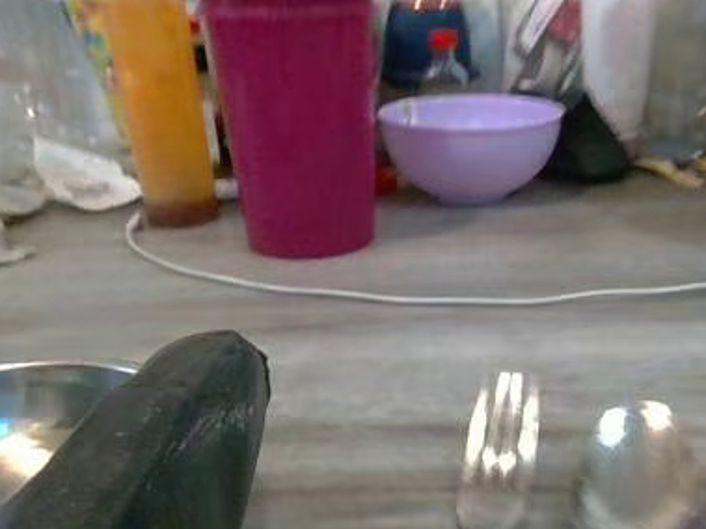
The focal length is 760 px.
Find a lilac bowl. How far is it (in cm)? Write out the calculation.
Location: (485, 157)
Opposite edges: (388, 149), (552, 149)
Size in pixels = 552 - 388 = 164 px
Physical size ≈ 11.9 cm
Depth = focal length * physical size / size in pixels = 760 * 11.9 / 164 = 55.1 cm
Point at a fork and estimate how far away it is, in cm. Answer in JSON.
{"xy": [505, 421], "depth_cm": 30.1}
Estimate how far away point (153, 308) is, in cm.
41.4
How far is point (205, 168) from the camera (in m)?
0.531
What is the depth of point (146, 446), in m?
0.068
